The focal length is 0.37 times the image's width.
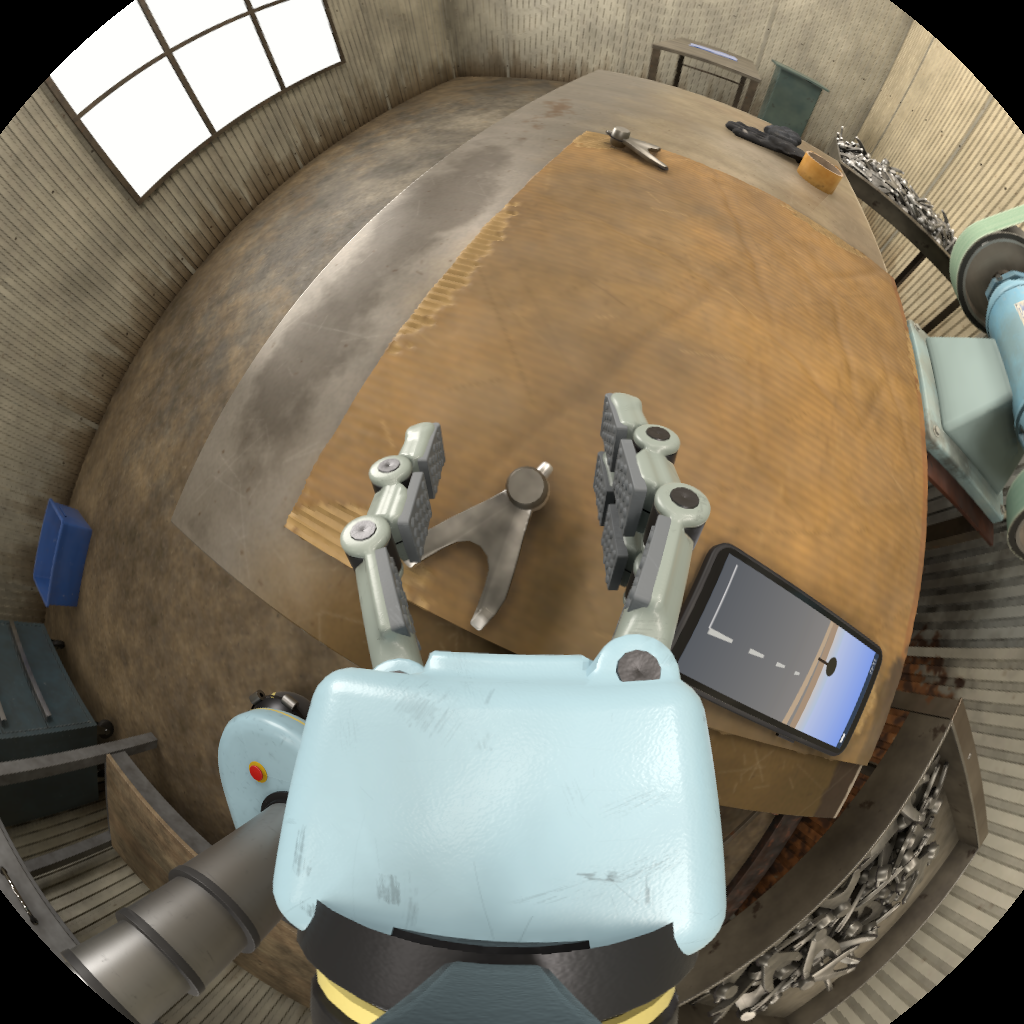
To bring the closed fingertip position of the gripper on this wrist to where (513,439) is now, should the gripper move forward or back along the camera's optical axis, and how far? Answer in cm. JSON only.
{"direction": "forward", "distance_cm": 6.3}

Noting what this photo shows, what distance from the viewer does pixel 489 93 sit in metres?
1.53

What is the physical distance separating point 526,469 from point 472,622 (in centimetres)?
7.7

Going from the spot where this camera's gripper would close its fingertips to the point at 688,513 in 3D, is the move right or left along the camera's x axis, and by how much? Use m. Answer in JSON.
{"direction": "right", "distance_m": 0.039}

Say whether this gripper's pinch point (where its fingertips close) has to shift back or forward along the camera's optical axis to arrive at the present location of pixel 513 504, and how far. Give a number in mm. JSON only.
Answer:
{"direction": "forward", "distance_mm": 36}

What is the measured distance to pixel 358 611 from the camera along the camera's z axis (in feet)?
0.64

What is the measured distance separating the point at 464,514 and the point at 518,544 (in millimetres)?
30

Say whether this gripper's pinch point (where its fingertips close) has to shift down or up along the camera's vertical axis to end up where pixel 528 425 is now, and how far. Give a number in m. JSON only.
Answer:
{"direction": "up", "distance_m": 0.025}

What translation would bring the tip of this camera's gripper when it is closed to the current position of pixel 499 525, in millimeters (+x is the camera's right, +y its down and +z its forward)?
(-9, 29, 39)

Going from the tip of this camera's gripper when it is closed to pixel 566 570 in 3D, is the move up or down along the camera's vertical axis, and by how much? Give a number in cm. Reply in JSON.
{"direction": "down", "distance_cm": 5.2}

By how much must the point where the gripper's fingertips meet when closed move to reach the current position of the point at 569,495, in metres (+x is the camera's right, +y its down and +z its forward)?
(0.027, 0.014, 0.054)

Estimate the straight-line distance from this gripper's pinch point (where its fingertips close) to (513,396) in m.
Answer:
0.08

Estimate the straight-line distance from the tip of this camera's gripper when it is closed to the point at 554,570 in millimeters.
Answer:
72

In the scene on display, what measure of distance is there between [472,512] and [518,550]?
0.095 ft

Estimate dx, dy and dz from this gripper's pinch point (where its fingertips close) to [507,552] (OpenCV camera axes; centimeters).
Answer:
(-0.5, 4.2, 3.7)

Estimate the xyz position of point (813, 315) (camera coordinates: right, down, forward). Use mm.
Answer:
(256, -167, 224)

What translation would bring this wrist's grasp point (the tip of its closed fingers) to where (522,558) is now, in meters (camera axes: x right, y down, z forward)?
(0.002, 0.046, 0.048)

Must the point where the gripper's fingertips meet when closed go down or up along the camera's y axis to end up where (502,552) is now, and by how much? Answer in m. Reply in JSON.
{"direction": "down", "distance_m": 0.042}

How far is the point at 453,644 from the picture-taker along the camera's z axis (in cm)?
19.0

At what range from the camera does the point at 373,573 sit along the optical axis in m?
0.09
